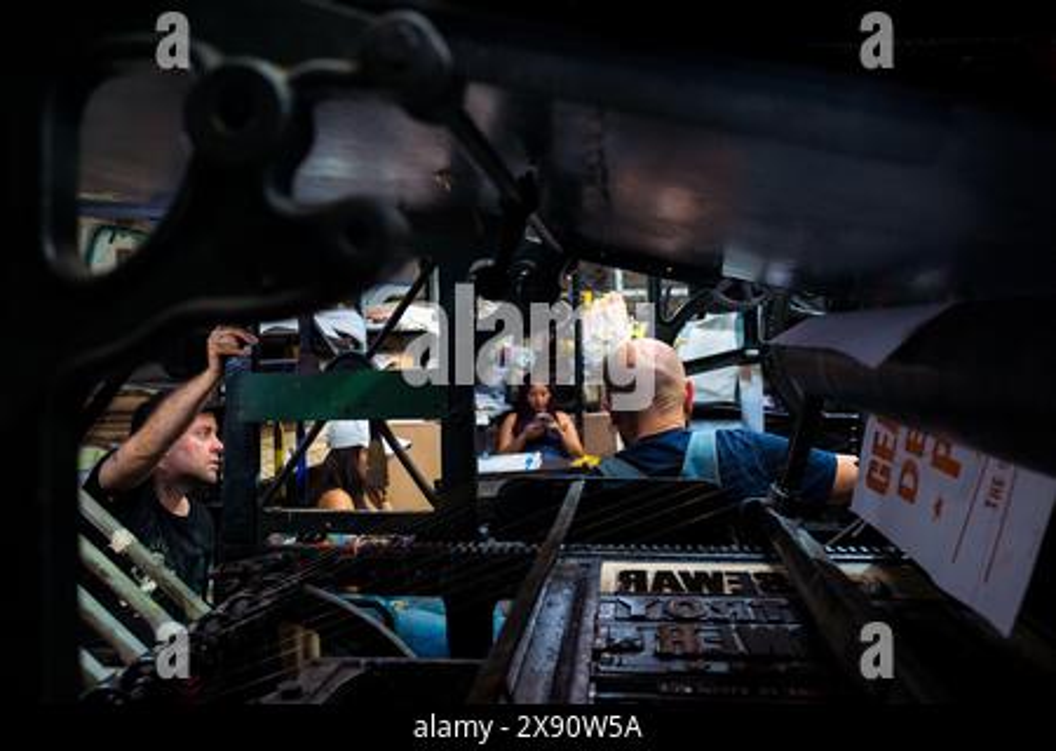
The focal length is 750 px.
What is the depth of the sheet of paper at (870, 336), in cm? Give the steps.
Opposite edges: (770, 344), (949, 304)
Physical size ≈ 31.4 cm
Size in the image = sqrt((949 - 770)^2 + (344 - 304)^2) = 183 px
Distance = focal length * physical size / size in the image = 750 * 31.4 / 183 = 128.7 cm
